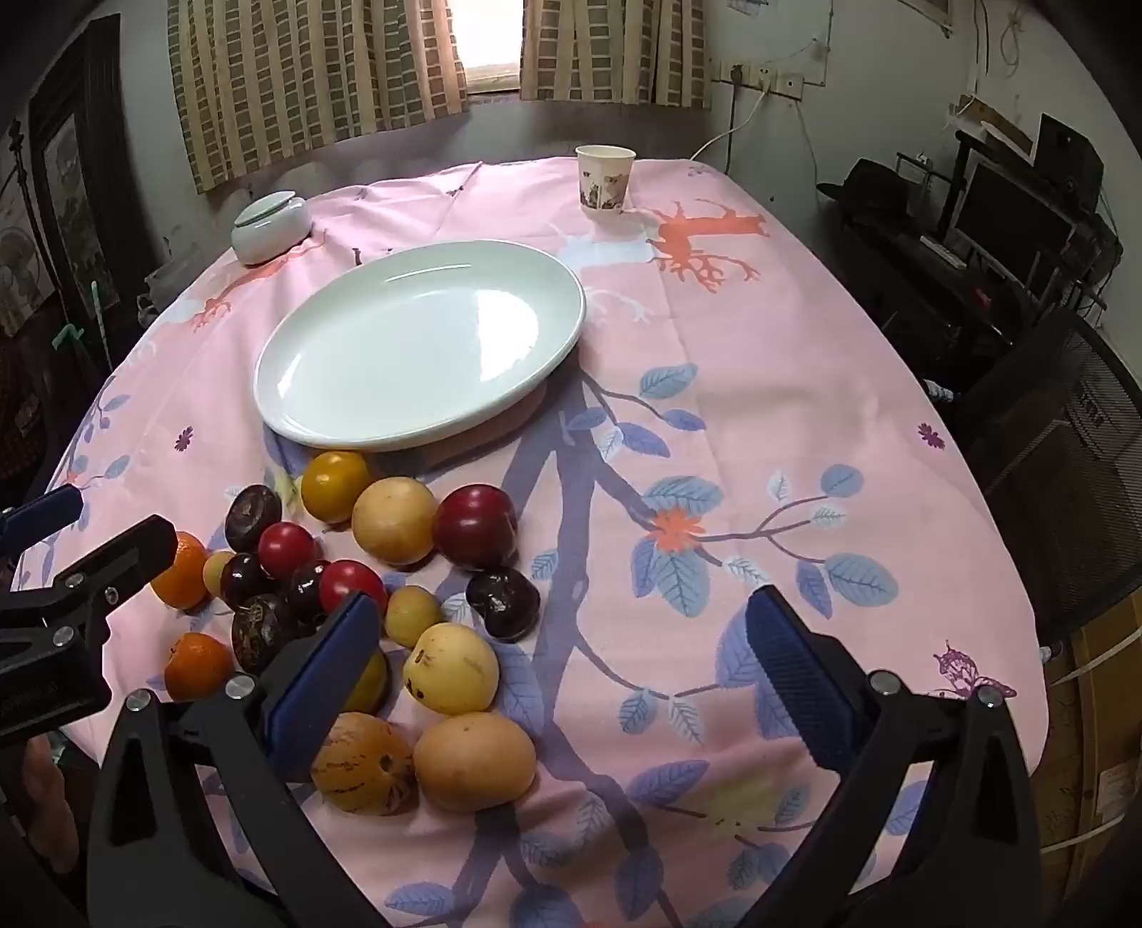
How far is the red plum at (477, 527) from where the picture was taken?
Options: 39.8 cm | 18.7 cm
18.7 cm
For my lab report, what is the width of the red plum at (477, 527)?
Options: 1.0 cm | 3.8 cm | 1.9 cm
3.8 cm
How much is the distance from the striped yellow melon-like fruit at (362, 764) to the red plum at (477, 527)?
Options: 11.1 cm | 2.8 cm | 5.6 cm
11.1 cm
